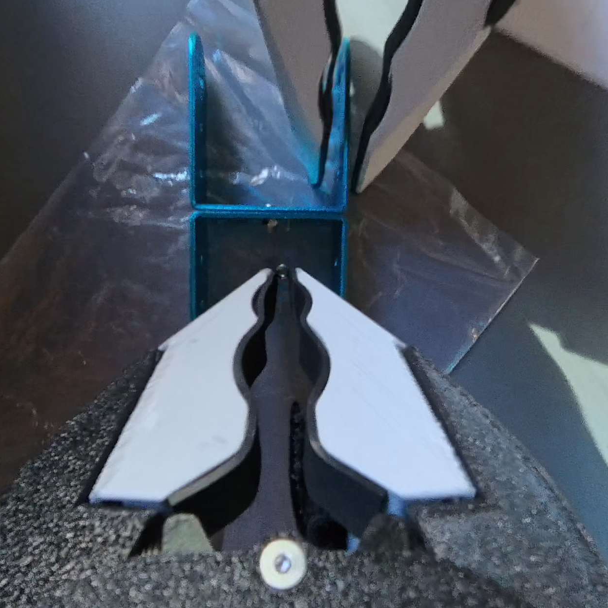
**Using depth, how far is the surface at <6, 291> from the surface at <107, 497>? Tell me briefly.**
Somewhere around 13.7 cm.

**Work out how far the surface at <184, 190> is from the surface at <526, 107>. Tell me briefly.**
I get 14.8 cm.

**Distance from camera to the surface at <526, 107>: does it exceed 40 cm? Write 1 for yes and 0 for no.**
0

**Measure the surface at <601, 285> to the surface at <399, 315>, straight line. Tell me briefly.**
9.0 cm

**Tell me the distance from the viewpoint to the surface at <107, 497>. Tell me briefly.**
Somewhere near 6.1 cm.

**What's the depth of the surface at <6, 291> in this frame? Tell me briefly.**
It's 15.6 cm away.

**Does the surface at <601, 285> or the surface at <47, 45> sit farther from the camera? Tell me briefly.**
The farther one is the surface at <601, 285>.

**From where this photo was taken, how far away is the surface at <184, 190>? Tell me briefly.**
Estimated at 16.2 cm.

